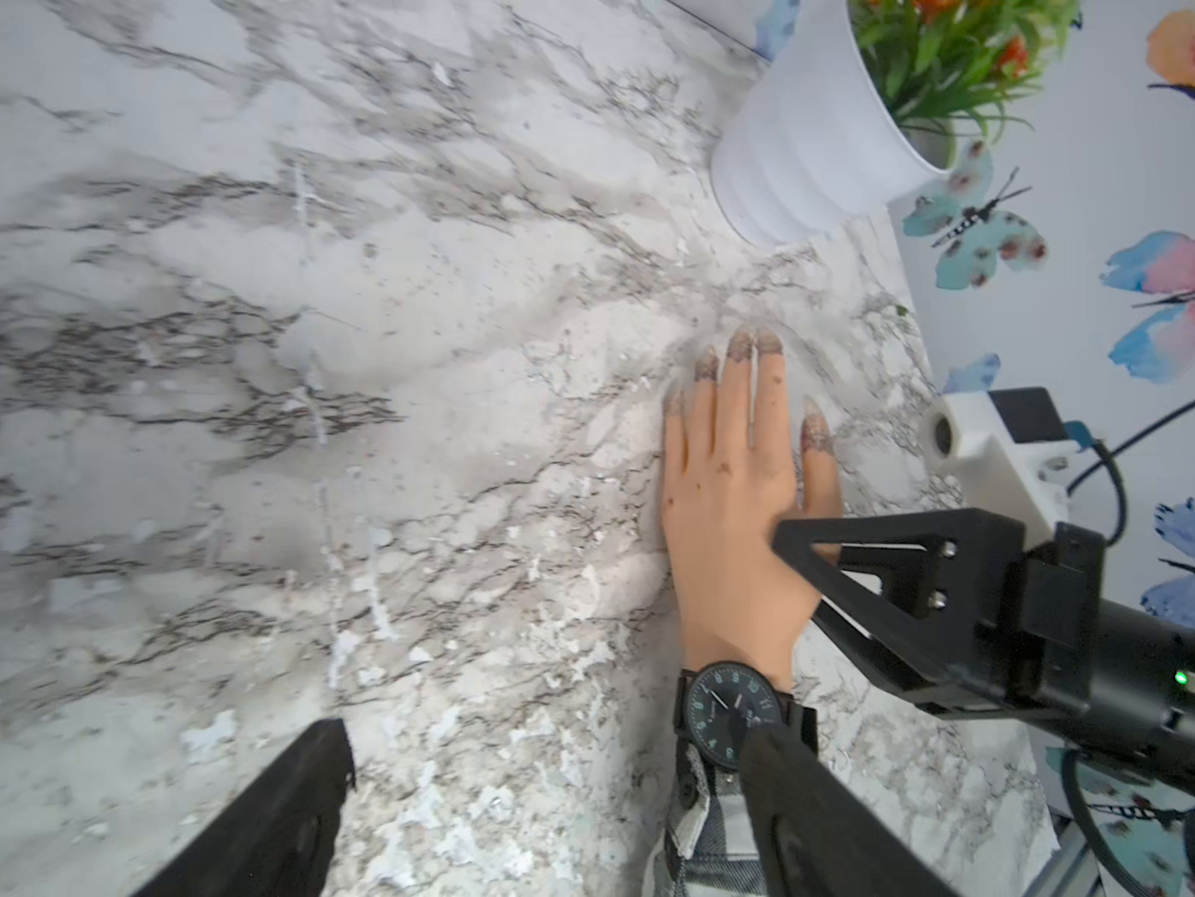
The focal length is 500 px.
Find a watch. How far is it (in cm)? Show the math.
Location: (727, 699)
Edges: (675, 727), (793, 701)
Size in the image = sqrt((793 - 675)^2 + (727 - 701)^2) = 121 px
Real size: about 5.3 cm
Depth = focal length * real size / size in the image = 500 * 5.3 / 121 = 21.9 cm
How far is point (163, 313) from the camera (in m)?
0.187
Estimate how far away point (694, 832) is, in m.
0.205
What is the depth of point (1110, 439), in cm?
47.8
